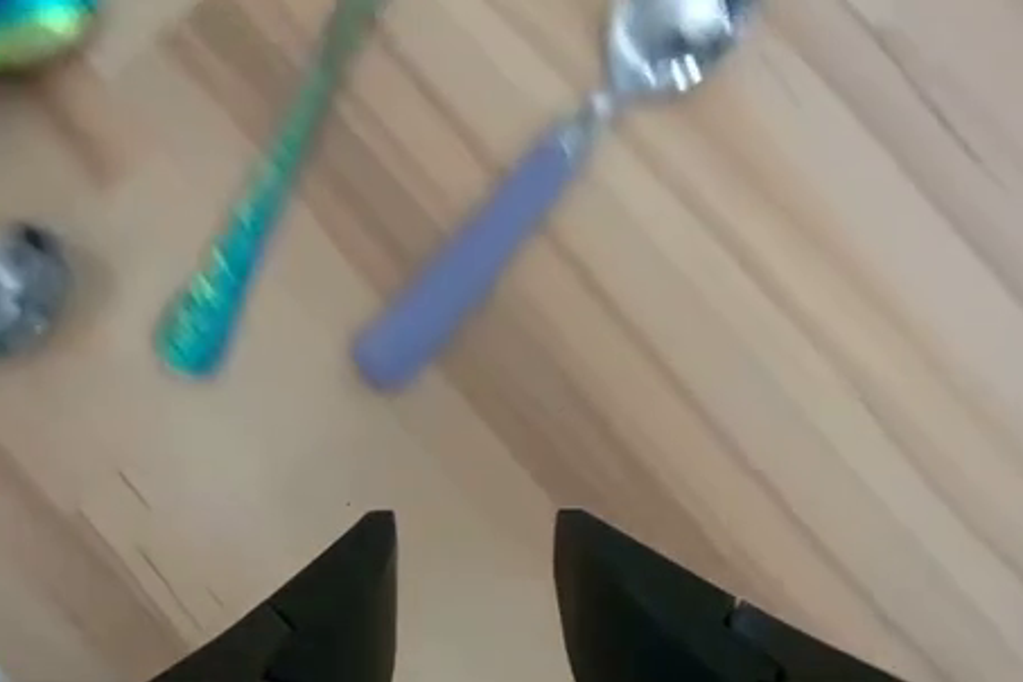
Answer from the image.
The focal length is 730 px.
Input: To grasp the lavender handle at pixel (405, 337), what opening width is needed?
a) 4 cm b) 2 cm
Output: b
Input: the depth at the lavender handle at pixel (405, 337)?
a) 11 cm b) 21 cm
Output: b
Input: What's the camera's distance to the teal handle at pixel (204, 315)?
a) 21 cm b) 11 cm c) 15 cm
Output: a
Input: Estimate, in the real 3D scene, the distance from the silver spoon at pixel (671, 35) to the teal handle at pixel (204, 315).
a) 9 cm b) 26 cm c) 15 cm
Output: c
